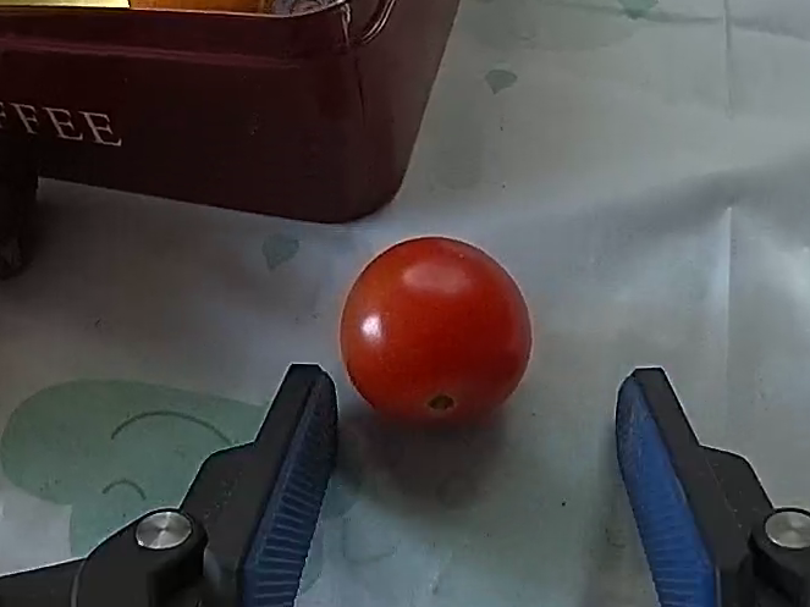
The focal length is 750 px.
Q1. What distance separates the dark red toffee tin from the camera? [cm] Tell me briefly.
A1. Measured from the camera, the dark red toffee tin is 13.9 cm away.

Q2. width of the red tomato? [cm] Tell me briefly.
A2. Measured across, the red tomato comes to 3.0 cm.

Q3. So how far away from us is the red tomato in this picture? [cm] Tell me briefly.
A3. Measured from the camera, the red tomato is 11.0 cm away.

